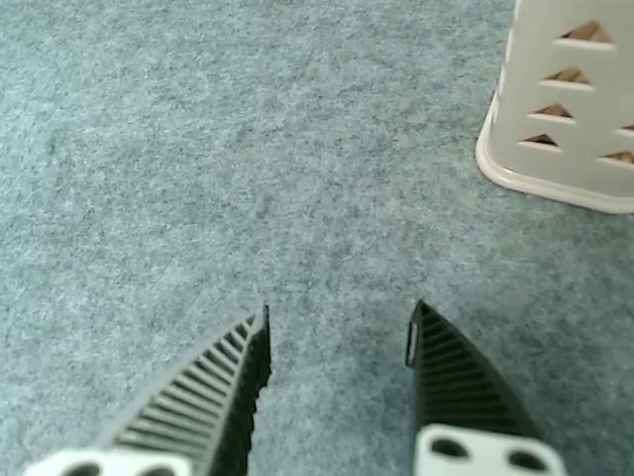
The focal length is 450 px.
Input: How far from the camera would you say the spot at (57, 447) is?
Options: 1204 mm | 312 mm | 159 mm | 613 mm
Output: 159 mm
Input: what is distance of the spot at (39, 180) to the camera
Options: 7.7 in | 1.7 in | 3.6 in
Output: 7.7 in
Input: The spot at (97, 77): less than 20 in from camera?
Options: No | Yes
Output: Yes
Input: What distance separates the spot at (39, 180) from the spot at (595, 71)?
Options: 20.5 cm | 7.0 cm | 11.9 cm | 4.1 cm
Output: 20.5 cm
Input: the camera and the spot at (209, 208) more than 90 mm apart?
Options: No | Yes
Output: Yes
